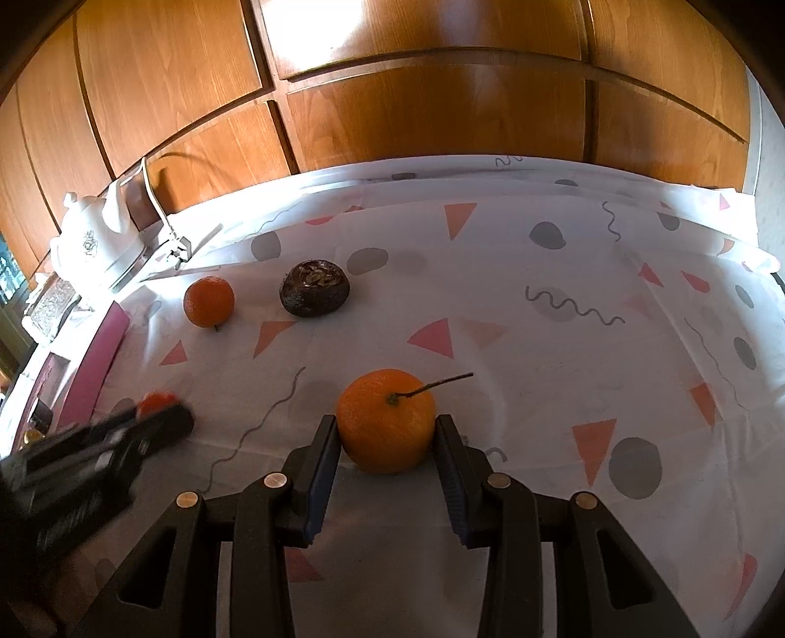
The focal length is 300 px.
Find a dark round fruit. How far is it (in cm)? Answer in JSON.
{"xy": [314, 289], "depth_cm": 17.5}
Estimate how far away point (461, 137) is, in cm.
28.5
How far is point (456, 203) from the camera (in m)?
0.204
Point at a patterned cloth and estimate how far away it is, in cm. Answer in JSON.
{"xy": [612, 311], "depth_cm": 14.7}
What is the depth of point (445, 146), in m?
0.296
